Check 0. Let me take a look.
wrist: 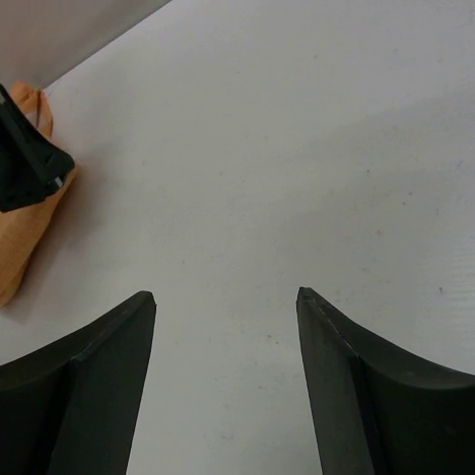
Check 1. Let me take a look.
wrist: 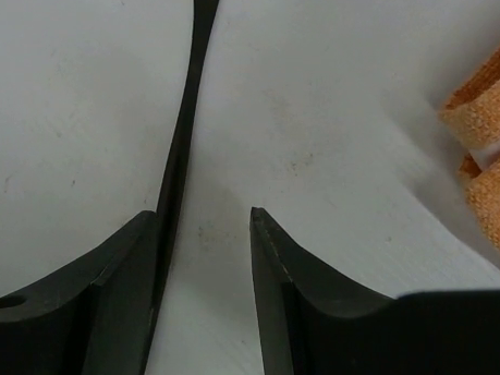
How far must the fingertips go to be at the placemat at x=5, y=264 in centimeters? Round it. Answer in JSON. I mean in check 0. {"answer_cm": 40}
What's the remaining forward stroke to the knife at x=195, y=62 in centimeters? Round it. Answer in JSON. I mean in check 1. {"answer_cm": 6}
